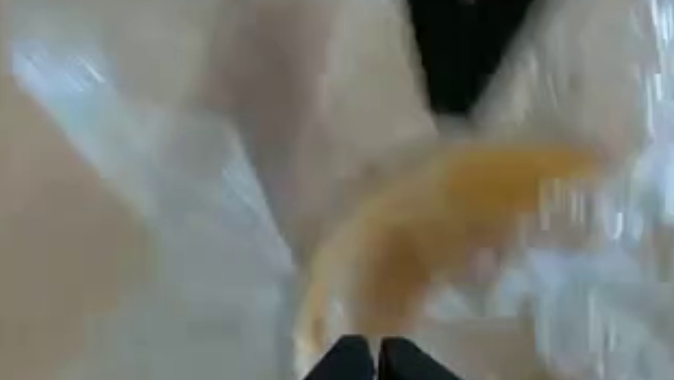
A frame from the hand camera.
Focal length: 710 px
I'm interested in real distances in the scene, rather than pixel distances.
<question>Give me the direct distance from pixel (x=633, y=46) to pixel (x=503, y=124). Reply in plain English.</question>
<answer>Pixel (x=503, y=124) lies at a distance from pixel (x=633, y=46) of about 44 mm.</answer>
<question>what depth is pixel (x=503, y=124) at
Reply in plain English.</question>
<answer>Pixel (x=503, y=124) lies at roughly 205 mm from the camera.</answer>
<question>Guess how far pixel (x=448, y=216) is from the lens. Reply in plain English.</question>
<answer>The distance between the lens and pixel (x=448, y=216) is 196 mm.</answer>
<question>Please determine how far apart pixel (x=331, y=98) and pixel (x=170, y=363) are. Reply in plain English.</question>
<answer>Measured point to point, pixel (x=331, y=98) and pixel (x=170, y=363) are 88 mm apart.</answer>
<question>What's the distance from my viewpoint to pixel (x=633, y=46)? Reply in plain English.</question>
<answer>Pixel (x=633, y=46) lies at roughly 208 mm from the camera.</answer>
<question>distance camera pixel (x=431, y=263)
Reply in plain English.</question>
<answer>In camera coordinates, pixel (x=431, y=263) has a depth of 193 mm.</answer>
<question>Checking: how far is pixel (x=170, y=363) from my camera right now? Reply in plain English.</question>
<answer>The camera is separated from pixel (x=170, y=363) by 191 mm.</answer>
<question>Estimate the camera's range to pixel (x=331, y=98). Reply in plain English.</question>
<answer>The camera is separated from pixel (x=331, y=98) by 209 mm.</answer>
